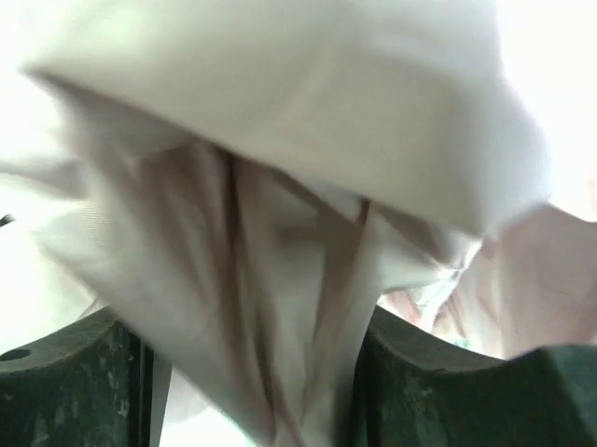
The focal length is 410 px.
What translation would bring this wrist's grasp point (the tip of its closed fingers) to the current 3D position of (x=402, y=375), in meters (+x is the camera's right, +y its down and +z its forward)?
(0.033, 0.002, -0.089)

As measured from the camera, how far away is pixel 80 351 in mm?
71

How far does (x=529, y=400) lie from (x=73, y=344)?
0.249ft

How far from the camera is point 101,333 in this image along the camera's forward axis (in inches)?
3.21

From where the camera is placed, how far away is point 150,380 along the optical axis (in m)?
0.104

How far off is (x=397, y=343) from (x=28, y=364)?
0.065 m

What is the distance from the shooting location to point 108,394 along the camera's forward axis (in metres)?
0.076

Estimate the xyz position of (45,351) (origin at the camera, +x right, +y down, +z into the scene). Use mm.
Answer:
(-46, 24, 70)

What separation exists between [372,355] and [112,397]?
0.173 ft

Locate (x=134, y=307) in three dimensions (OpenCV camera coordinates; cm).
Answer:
(-4.2, 2.2, 10.0)

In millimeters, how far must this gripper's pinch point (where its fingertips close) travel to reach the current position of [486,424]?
111

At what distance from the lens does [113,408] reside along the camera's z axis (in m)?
0.078

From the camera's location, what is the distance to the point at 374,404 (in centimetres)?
7.6

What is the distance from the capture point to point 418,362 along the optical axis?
2.60 inches

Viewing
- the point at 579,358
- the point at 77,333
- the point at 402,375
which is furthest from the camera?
the point at 77,333

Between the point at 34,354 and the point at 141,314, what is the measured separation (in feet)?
0.104

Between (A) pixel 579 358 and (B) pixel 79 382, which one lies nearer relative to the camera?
(A) pixel 579 358

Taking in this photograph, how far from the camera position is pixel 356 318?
0.316 feet

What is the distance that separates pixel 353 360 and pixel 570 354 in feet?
0.197

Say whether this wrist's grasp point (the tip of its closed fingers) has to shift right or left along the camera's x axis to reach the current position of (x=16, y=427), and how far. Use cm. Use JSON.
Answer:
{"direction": "left", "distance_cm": 2.1}

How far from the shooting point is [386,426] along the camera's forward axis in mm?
69

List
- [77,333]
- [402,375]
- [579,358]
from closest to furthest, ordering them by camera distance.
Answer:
[579,358]
[402,375]
[77,333]

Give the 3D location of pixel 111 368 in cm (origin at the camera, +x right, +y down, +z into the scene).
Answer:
(-3.7, 2.9, 7.7)

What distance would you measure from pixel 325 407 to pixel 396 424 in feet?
0.135

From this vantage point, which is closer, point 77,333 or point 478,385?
point 478,385
